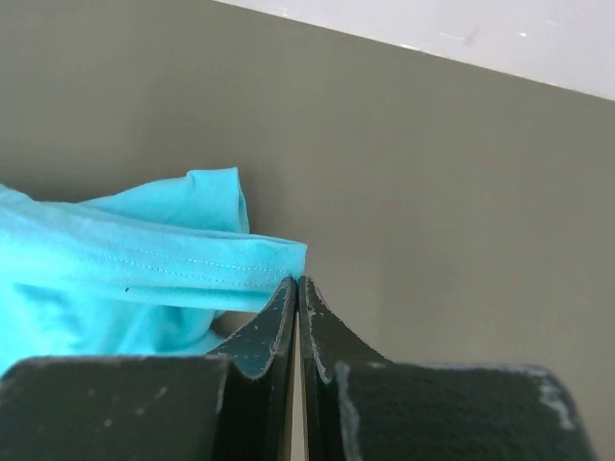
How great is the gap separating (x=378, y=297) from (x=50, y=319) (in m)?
0.175

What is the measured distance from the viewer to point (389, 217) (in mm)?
248

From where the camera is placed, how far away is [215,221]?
187mm

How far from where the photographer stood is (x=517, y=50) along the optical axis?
0.820ft

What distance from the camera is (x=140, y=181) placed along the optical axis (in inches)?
9.00

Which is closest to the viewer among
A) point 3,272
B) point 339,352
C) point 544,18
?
point 339,352

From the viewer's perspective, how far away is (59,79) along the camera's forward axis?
0.229 meters

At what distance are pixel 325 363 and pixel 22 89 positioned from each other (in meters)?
0.256

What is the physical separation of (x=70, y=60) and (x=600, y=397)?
0.407m

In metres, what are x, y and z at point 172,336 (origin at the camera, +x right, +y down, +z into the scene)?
(-0.064, 0.050, 0.179)

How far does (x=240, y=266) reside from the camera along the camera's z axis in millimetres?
155

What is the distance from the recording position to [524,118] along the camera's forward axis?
27.1 centimetres

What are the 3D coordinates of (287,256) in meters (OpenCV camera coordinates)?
(-0.008, 0.011, 0.153)

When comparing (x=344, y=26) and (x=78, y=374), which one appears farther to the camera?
(x=344, y=26)

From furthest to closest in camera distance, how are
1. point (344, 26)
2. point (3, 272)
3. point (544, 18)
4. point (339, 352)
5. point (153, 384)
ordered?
point (344, 26)
point (544, 18)
point (3, 272)
point (339, 352)
point (153, 384)

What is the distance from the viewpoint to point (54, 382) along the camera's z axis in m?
0.032

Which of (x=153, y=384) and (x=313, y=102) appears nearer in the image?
(x=153, y=384)

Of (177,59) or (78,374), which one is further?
(177,59)

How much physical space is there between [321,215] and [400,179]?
0.060m

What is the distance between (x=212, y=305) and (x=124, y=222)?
2.18 inches

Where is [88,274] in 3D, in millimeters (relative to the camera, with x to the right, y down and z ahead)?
(-89, 18, 154)

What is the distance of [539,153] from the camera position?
10.60 inches
